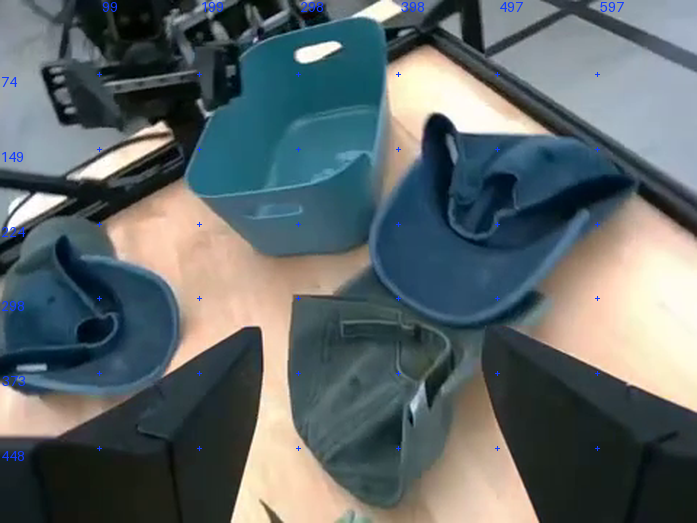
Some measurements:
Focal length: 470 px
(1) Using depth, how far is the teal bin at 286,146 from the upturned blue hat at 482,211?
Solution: Roughly 0.298 m.
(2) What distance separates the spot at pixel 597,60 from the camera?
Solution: Roughly 1.841 m.
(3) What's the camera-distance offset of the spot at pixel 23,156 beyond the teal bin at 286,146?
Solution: Roughly 2.147 m.
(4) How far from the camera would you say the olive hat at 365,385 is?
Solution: Roughly 0.387 m.
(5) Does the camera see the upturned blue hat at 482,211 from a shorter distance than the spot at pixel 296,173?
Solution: Yes.
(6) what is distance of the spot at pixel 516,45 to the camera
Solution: Roughly 2.061 m.
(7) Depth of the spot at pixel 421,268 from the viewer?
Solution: Roughly 0.438 m.
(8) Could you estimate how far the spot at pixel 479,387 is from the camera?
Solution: Roughly 0.381 m.
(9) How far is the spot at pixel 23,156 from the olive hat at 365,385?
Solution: Roughly 3.234 m.
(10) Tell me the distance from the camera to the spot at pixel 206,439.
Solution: Roughly 0.069 m.
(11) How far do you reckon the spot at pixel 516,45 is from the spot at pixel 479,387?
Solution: Roughly 2.066 m.
